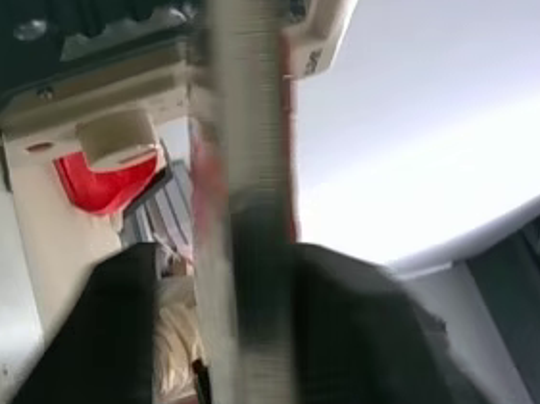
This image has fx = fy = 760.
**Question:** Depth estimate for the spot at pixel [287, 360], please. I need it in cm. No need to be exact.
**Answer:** That's 9 cm.

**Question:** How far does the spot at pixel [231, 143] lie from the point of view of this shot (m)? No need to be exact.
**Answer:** The depth is 0.09 m.

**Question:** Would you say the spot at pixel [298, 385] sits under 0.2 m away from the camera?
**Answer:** yes

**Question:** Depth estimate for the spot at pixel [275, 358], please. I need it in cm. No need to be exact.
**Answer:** 9 cm, roughly.

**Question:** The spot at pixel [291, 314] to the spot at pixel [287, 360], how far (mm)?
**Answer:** About 6 mm, straight-line.

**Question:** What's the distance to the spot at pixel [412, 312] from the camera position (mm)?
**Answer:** Depth: 79 mm.

